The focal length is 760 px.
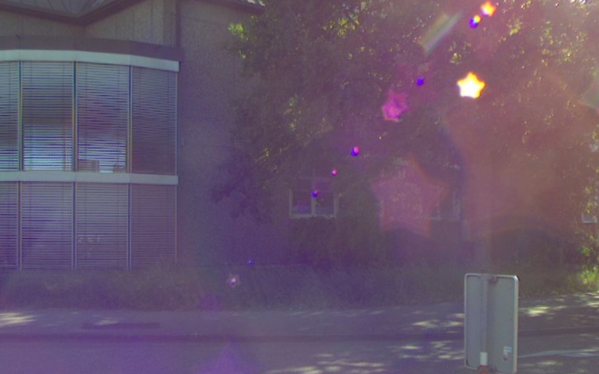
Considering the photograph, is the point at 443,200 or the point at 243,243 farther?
the point at 443,200

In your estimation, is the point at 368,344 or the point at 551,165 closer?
the point at 368,344

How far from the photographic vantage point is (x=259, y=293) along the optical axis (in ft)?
49.2

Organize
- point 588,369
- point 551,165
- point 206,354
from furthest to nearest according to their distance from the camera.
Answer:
point 551,165 → point 206,354 → point 588,369

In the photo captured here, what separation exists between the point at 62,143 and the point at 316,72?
13.6 meters

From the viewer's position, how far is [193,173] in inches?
923

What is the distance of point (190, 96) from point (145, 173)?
311 centimetres

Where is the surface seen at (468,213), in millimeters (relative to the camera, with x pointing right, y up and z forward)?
(6124, -952, 28113)

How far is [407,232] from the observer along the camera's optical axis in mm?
21519

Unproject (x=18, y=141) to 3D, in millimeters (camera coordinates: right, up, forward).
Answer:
(-7769, 1200, 20787)

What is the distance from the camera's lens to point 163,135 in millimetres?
22451

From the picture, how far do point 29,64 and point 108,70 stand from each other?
2144 millimetres

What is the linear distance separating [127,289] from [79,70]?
28.9ft

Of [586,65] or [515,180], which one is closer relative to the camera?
[586,65]

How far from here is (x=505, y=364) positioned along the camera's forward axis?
9.39 metres

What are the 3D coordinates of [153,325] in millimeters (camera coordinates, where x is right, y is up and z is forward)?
(-2279, -2062, 11661)

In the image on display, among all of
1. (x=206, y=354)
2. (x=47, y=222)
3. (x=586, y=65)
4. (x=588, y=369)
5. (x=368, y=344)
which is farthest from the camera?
(x=47, y=222)

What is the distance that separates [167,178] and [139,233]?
1761 millimetres

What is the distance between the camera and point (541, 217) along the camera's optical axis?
23148mm

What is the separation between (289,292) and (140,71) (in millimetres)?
9363

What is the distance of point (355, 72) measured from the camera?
16.0m

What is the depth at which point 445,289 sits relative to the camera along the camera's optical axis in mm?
17285

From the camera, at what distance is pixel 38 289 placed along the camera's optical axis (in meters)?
14.3
